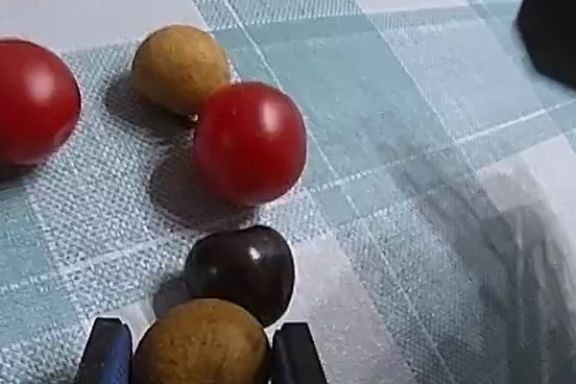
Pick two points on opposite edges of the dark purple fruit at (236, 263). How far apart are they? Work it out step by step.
Actual size ≈ 2.6 cm
Edges: (193, 246), (293, 287)
Size in the image = √((293 - 193)² + (287 - 246)²) = 108 px
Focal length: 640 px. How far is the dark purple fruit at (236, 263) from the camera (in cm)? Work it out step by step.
Depth = focal length · actual size / size in the image = 640 · 2.6 / 108 = 15.4 cm
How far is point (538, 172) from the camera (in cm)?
25.4
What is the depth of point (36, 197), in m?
0.167
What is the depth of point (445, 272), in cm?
20.3
